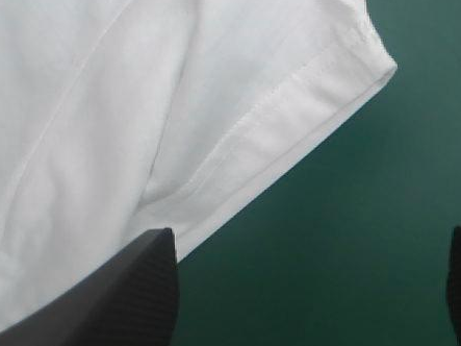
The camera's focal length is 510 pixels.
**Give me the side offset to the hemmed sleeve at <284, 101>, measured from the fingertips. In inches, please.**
0.4 in to the left

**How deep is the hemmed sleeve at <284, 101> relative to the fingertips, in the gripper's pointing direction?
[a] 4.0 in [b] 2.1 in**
[a]

